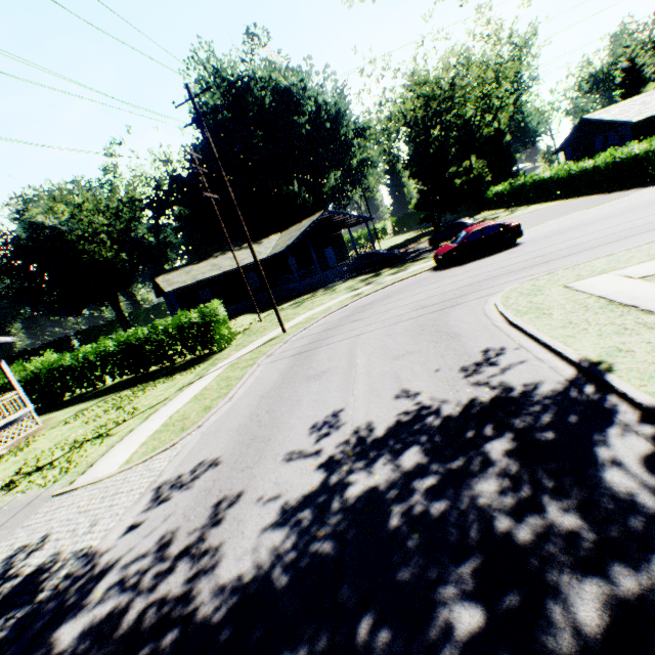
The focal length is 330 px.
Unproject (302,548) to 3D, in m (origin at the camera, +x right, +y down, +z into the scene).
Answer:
(-0.33, 2.94, 4.37)

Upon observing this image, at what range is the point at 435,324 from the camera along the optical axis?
10719mm

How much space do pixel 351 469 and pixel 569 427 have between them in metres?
3.35

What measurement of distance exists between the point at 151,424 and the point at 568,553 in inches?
439

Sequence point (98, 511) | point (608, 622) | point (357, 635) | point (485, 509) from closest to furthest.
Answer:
point (608, 622) < point (357, 635) < point (485, 509) < point (98, 511)

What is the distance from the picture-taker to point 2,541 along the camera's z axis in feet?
23.5

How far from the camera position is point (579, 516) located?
11.7 feet

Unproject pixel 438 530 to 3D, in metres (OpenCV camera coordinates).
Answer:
(1.34, 2.45, 3.96)

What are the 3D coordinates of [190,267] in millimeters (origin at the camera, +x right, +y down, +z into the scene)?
(-14080, -6170, 33750)

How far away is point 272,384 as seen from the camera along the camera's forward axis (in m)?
10.8

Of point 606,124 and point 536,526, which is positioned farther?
point 606,124

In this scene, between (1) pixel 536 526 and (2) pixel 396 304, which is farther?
(2) pixel 396 304

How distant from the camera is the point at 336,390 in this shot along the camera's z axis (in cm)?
862

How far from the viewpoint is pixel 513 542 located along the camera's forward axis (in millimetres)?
3535

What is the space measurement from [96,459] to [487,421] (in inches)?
415

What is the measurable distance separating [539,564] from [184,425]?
29.7 feet

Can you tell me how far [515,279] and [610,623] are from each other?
1161cm

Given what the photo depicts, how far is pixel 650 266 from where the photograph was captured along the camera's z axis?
903cm

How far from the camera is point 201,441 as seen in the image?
27.8 ft

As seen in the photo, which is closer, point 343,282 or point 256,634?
point 256,634

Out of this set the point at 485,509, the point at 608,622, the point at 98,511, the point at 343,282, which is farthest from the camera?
the point at 343,282

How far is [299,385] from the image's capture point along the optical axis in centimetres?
986

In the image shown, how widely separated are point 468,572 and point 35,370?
26.0 meters
